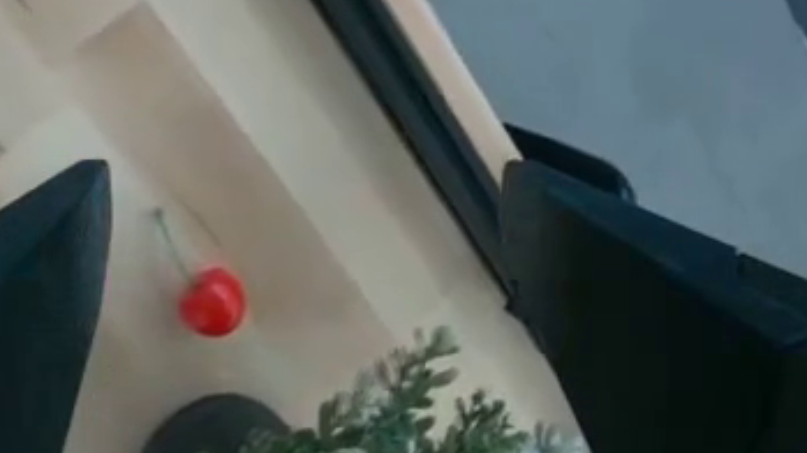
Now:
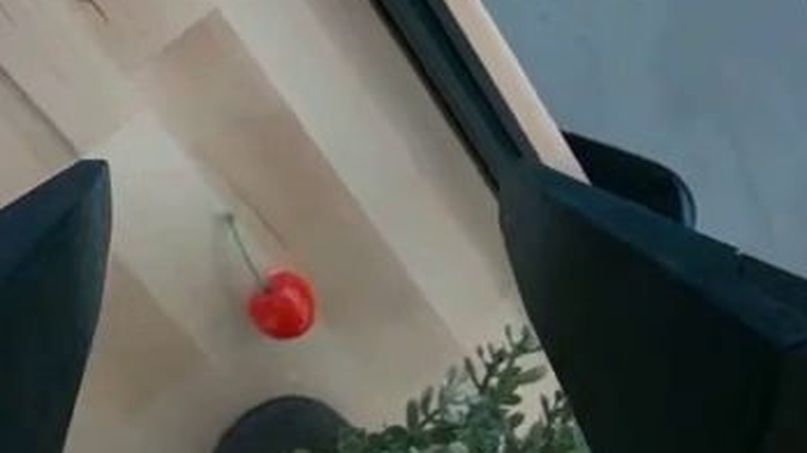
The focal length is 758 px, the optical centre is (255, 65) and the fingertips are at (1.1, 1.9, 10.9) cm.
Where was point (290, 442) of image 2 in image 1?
[215, 442]
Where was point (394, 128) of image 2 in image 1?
[329, 121]
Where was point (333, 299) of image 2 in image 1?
[264, 296]
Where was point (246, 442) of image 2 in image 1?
[174, 442]
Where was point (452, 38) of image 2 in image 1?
[385, 28]
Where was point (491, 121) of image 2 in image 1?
[426, 112]
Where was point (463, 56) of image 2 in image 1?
[397, 46]
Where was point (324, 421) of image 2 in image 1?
[256, 419]
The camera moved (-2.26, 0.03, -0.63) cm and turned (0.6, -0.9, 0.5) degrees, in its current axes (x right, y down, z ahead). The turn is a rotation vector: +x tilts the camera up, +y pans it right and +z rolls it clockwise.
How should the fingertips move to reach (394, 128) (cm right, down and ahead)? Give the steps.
Same point in image 1: (329, 121)
Lens distortion: small
With the camera's turn undone = (329, 121) rotated by (-0.6, 0.9, -0.5) degrees = (342, 128)
Disparity in x = 342 - 394 = -52 px
Pixels from centre = 342 - 255 = 87 px
Depth = (focal length * move right - pixels from centre * move ahead) / disparity = (758 * (-2.26) - 87 * (-0.63)) / (-52) = (-1713.08 - (-54.81)) / (-52) = -1658.27 / (-52) = 31.9 cm
Right of the camera = (x - centre x) * depth / focal length = (394 - 255) * 31.9 / 758 = 5.8 cm
Down from the camera = (y - centre y) * depth / focal length = (128 - 65) * 31.9 / 758 = 2.7 cm
Offset = (right, down, depth) - fingertips = (5.8, 2.7, 31.9) - (1.1, 1.9, 10.9) = (4.7, 0.8, 21.0) cm
Would the fingertips close on that exact spot? no
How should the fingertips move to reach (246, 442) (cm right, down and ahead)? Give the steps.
Same point in image 1: (174, 442)
Lens distortion: small
With the camera's turn undone = (174, 442) rotated by (-0.6, 0.9, -0.5) degrees = (189, 452)
Disparity in x = 189 - 246 = -57 px
Pixels from centre = 189 - 255 = -66 px
Depth = (focal length * move right - pixels from centre * move ahead) / disparity = (758 * (-2.26) - (-66) * (-0.63)) / (-57) = (-1713.08 - 41.58) / (-57) = -1754.66 / (-57) = 30.8 cm
Right of the camera = (x - centre x) * depth / focal length = (246 - 255) * 30.8 / 758 = -0.4 cm
Down from the camera = (y - centre y) * depth / focal length = (442 - 65) * 30.8 / 758 = 15.3 cm
Offset = (right, down, depth) - fingertips = (-0.4, 15.3, 30.8) - (1.1, 1.9, 10.9) = (-1.5, 13.4, 19.9) cm
Would the fingertips close on that exact spot? no
